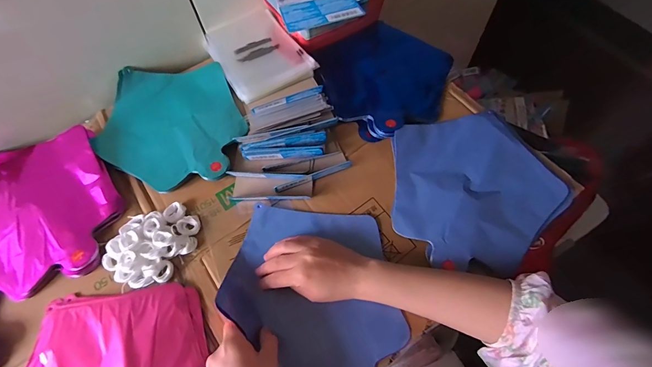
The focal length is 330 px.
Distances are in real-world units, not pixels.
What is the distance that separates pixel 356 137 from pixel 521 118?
0.56 meters

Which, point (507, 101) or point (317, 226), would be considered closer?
point (317, 226)

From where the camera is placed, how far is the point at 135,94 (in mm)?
558

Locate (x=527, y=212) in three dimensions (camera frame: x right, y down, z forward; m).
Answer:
(0.274, 0.040, 0.447)

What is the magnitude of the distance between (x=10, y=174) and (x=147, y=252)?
0.973 feet

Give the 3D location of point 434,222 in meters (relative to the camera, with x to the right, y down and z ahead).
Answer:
(0.147, 0.052, 0.446)

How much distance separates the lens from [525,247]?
0.43 meters

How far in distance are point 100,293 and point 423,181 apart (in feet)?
1.49

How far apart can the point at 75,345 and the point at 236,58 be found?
46.8 cm

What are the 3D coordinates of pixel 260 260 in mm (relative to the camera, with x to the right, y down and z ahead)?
(-88, 103, 441)

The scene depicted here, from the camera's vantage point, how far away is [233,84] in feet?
1.80

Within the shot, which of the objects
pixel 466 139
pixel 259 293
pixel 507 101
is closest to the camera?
pixel 259 293

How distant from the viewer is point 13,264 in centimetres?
43.3

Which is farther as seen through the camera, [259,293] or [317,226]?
[317,226]

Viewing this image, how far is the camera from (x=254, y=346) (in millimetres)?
353

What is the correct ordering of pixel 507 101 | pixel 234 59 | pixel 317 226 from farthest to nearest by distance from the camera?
pixel 507 101, pixel 234 59, pixel 317 226

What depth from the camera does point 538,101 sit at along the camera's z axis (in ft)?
3.38

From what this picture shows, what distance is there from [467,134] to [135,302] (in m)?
0.51

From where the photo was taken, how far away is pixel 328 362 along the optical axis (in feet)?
1.26

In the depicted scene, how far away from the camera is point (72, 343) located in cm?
38.6

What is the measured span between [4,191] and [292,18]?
0.51 meters

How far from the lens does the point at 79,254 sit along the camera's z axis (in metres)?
0.43
